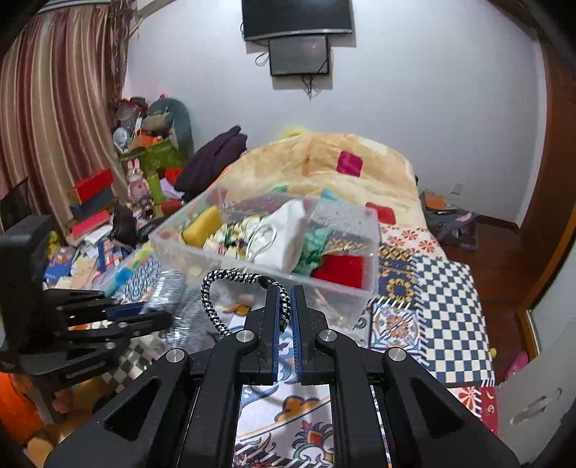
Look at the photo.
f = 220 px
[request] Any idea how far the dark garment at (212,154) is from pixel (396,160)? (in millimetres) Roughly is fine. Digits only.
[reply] 747
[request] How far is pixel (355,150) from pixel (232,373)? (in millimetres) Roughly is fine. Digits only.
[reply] 790
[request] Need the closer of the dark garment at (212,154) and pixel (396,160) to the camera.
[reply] pixel (396,160)
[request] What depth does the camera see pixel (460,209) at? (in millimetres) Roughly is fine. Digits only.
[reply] 1080
